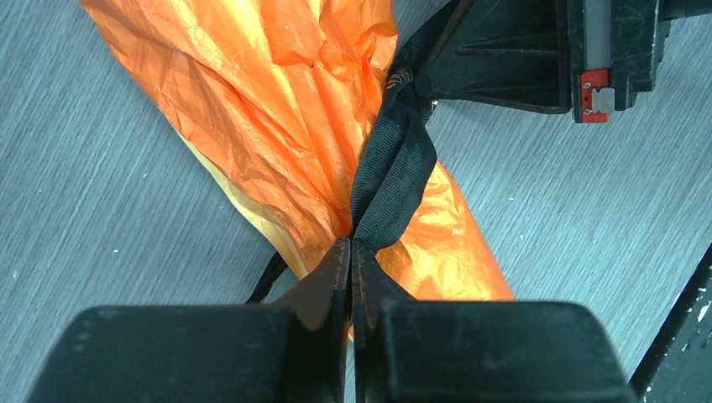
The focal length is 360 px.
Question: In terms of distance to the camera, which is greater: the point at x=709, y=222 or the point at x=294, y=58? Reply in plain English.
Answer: The point at x=709, y=222 is deeper.

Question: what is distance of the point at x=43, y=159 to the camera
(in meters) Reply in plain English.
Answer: Close to 0.190 meters.

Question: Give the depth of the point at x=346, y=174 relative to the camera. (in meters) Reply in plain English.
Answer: 0.153 meters from the camera.

